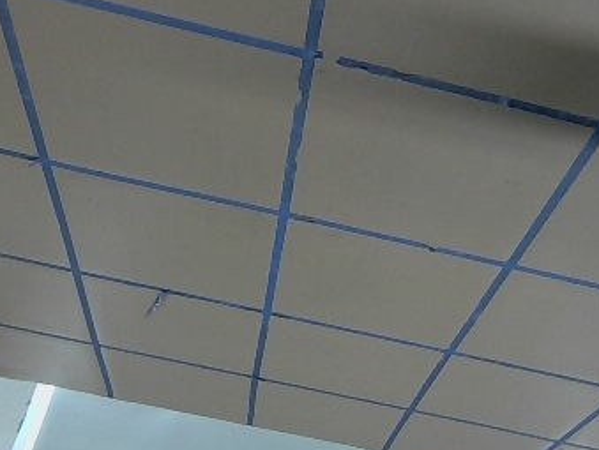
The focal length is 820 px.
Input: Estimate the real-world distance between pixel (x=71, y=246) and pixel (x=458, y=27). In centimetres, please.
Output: About 58.4 centimetres.
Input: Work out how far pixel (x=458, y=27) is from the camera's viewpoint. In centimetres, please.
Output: About 57.6 centimetres.
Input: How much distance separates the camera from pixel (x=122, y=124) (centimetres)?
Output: About 76.3 centimetres.
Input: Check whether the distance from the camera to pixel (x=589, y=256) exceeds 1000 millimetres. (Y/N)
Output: N.
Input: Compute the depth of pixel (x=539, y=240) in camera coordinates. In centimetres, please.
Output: About 78.6 centimetres.
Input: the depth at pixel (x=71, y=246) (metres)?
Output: About 0.991 metres.
